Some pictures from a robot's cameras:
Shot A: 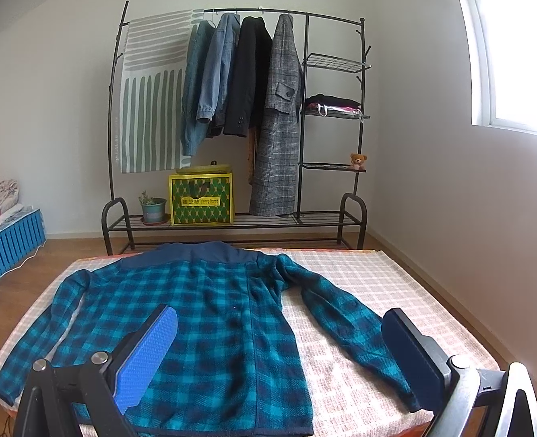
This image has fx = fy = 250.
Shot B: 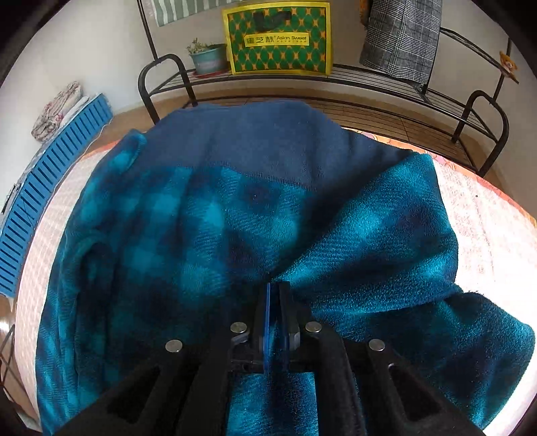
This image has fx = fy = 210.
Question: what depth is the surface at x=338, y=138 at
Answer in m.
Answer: 0.187

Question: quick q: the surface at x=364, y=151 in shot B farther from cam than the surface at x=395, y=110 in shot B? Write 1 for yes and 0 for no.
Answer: 0

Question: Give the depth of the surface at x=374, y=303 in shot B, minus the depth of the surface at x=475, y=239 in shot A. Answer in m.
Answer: -0.713

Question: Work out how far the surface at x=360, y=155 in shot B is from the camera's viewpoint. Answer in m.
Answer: 0.175

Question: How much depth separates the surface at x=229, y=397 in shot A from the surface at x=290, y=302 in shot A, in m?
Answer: 0.254

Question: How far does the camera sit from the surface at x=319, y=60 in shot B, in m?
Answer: 0.440

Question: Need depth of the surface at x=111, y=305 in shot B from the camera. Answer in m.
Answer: 0.124

